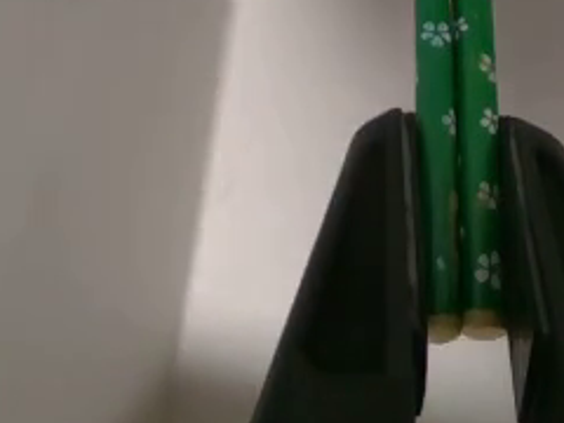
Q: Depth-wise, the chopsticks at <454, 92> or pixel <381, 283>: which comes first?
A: pixel <381, 283>
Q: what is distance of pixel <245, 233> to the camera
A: 0.298 meters
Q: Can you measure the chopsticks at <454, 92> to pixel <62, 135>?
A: 0.124 meters
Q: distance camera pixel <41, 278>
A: 0.218 meters
